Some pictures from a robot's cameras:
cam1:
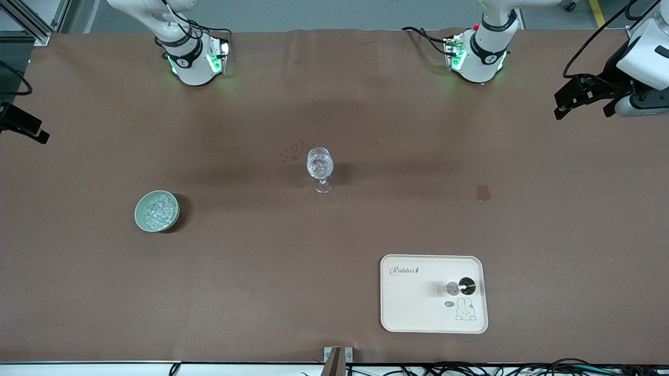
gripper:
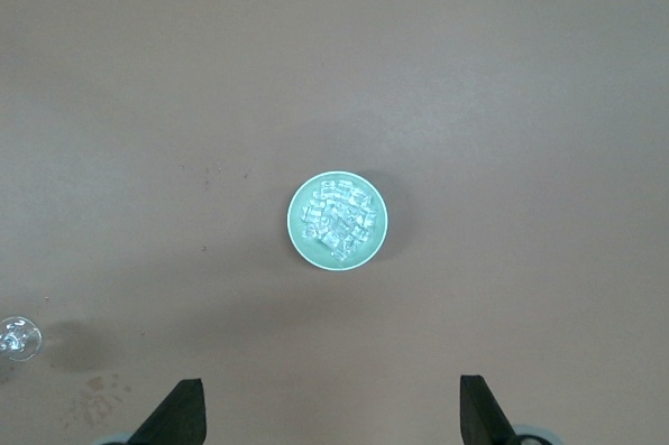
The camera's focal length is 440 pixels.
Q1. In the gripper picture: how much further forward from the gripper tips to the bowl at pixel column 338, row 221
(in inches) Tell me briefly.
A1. The bowl at pixel column 338, row 221 is 17.7 inches ahead.

